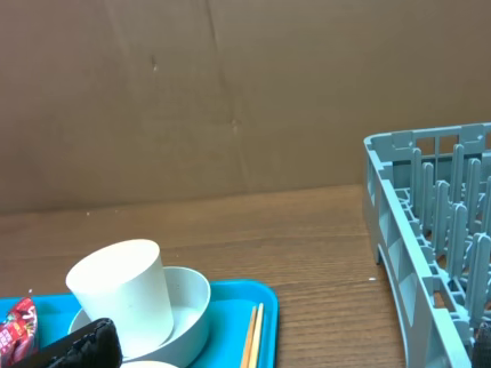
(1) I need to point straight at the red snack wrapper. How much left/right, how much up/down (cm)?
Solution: I'd say 25.7 cm to the left and 17.8 cm down.
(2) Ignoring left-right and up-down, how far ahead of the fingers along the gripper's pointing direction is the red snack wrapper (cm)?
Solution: Estimated 17.4 cm.
